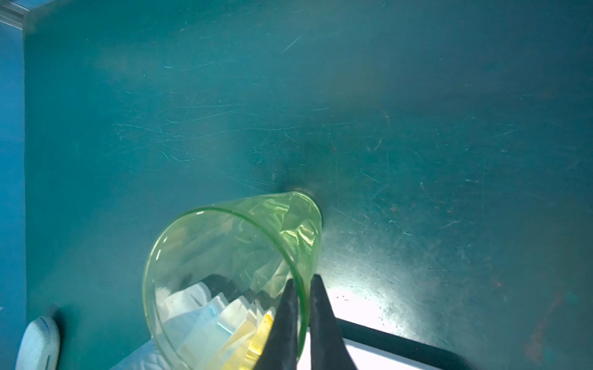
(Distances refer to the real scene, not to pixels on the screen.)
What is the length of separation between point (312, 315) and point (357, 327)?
7.02 inches

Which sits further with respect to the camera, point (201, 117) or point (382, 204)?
point (201, 117)

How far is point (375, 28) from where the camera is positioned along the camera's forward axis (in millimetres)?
199

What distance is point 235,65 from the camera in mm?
250

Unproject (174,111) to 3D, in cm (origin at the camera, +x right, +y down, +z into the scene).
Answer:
(-16.7, -7.5, 28.4)

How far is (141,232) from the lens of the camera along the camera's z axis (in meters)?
0.311

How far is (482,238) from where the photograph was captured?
0.175 metres

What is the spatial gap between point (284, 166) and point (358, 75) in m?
0.114

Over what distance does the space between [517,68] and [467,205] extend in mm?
108

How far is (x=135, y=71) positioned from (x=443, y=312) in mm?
465

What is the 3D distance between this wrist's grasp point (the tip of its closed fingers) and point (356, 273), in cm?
13.8

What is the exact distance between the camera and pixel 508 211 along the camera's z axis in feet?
0.553

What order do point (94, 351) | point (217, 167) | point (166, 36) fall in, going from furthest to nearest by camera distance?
point (94, 351)
point (166, 36)
point (217, 167)

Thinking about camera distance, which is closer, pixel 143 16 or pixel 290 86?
pixel 290 86

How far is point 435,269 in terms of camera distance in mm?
187

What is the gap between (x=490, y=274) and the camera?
0.173m

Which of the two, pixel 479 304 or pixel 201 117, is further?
pixel 201 117

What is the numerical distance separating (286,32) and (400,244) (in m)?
0.236

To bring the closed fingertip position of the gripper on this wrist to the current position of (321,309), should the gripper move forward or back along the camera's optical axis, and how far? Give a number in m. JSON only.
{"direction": "back", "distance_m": 0.021}

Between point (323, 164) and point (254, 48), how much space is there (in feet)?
0.492

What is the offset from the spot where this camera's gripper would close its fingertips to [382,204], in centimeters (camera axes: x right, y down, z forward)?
(8.2, -2.0, 10.6)

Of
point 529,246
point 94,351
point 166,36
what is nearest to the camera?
point 529,246

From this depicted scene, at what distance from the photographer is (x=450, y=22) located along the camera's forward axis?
7.04 inches

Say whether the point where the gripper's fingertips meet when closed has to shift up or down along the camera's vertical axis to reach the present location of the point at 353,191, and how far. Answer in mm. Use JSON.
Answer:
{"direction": "up", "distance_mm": 31}

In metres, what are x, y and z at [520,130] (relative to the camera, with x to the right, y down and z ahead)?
(0.176, -0.029, 0.165)

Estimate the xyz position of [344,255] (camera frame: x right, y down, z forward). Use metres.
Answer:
(0.048, 0.082, 0.213)

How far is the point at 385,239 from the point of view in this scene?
20.0 cm
